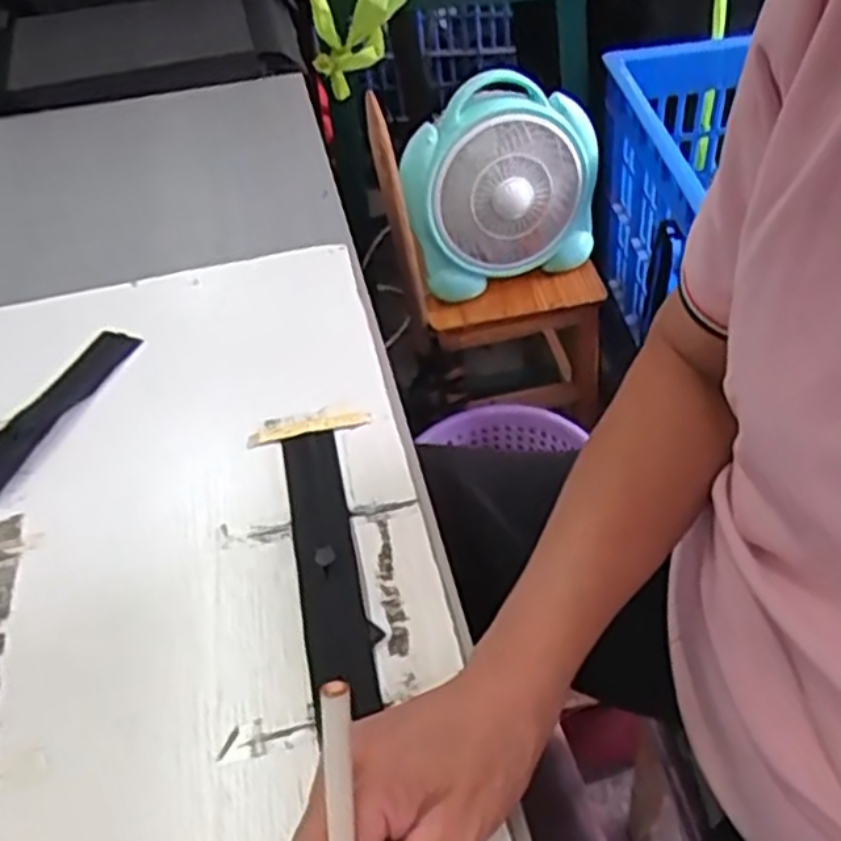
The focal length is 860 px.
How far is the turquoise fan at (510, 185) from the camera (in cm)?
102.7
